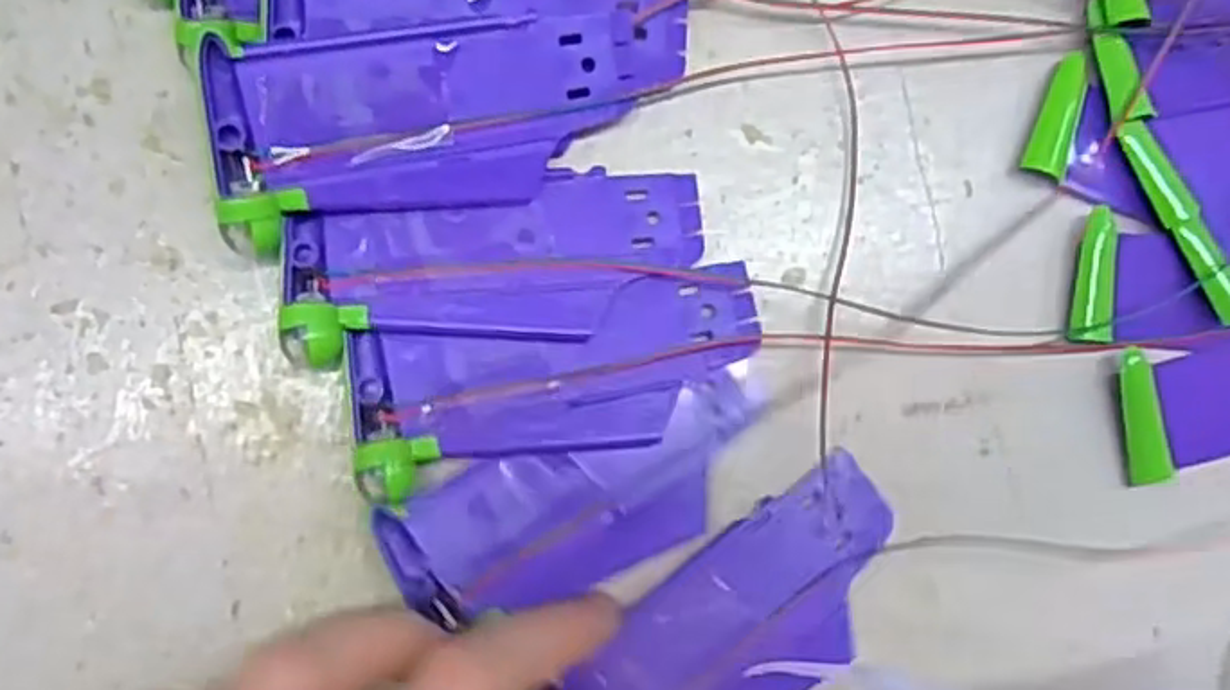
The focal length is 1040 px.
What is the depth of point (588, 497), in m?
0.225
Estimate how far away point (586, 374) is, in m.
0.219
